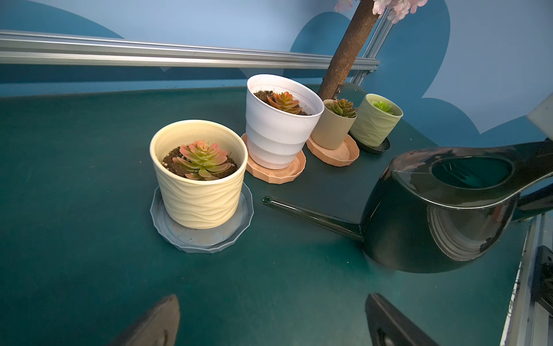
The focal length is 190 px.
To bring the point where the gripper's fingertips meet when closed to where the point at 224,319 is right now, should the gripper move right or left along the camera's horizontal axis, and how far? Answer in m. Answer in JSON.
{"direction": "left", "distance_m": 0.054}

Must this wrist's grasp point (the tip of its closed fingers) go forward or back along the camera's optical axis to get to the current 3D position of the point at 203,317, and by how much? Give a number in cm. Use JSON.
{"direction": "forward", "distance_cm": 11.2}

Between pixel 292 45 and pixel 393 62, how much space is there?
0.402m

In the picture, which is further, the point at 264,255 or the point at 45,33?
the point at 45,33

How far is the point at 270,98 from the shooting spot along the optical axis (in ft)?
1.066

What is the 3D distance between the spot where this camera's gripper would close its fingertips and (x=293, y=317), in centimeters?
16.8

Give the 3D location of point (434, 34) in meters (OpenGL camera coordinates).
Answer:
(0.496, 0.431, -0.596)

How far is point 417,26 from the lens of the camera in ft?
2.029

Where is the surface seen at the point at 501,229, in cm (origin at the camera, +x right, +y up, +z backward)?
(22.2, -4.1, -18.7)

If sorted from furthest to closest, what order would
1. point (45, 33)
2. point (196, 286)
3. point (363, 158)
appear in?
point (363, 158), point (45, 33), point (196, 286)

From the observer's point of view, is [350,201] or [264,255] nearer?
[264,255]

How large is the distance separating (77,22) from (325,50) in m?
0.604

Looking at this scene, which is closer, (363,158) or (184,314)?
(184,314)

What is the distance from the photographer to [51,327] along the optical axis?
0.174 m

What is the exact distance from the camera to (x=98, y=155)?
293mm

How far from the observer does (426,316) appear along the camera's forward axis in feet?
0.905

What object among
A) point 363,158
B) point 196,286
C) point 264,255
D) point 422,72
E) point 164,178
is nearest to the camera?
point 164,178

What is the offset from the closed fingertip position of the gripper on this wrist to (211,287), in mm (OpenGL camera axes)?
(-73, -63, -131)

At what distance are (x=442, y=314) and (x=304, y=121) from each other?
13.24 inches

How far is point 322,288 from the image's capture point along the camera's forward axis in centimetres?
26.0

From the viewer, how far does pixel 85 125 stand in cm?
32.1

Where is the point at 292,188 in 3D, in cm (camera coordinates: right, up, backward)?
(3.5, -0.8, -35.9)

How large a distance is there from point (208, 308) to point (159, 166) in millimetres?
152

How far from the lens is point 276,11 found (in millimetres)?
479

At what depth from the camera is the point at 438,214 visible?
181 mm

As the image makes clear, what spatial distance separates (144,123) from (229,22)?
0.294m

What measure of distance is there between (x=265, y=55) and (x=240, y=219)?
420 mm
